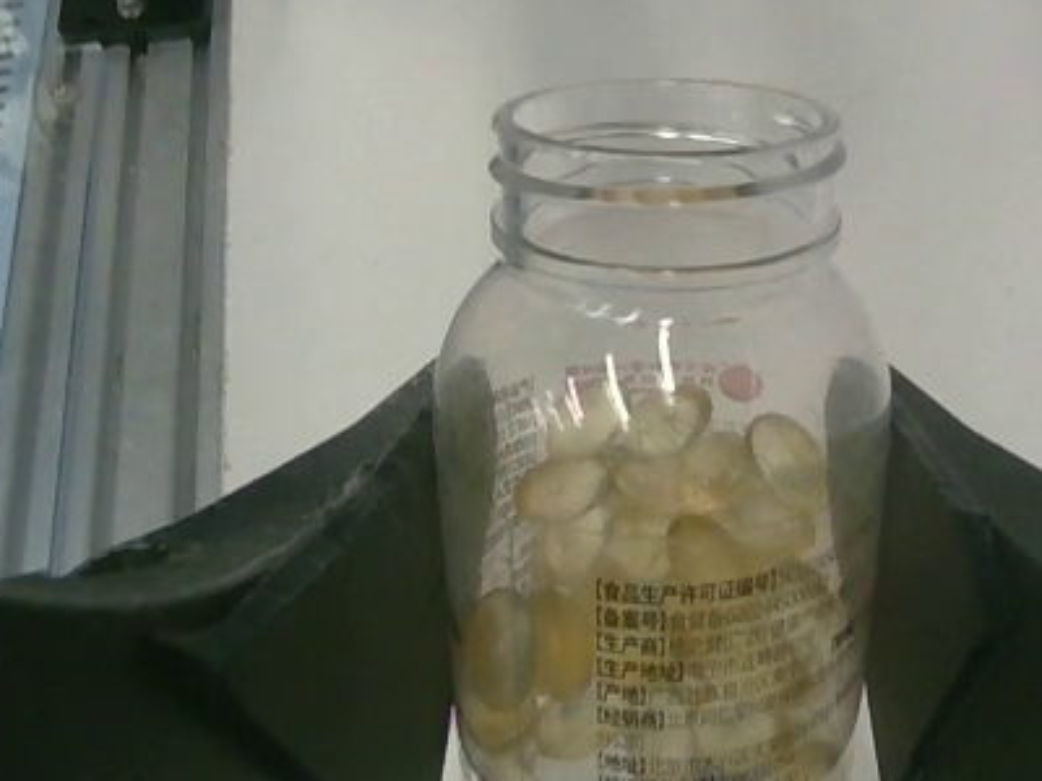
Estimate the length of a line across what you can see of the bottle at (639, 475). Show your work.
Actual size ≈ 4.8 cm
Edges: (438, 475), (881, 475)
Apparent size = 881 - 438 = 443 px
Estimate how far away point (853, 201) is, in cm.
46.9
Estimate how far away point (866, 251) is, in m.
0.456
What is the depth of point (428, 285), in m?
0.435
